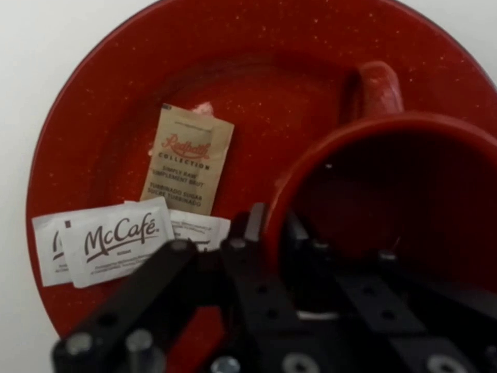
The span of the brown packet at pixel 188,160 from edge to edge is 4.4 centimeters.
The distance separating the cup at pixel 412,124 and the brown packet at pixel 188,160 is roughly 12.2 centimeters.
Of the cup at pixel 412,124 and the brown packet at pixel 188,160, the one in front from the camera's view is the cup.
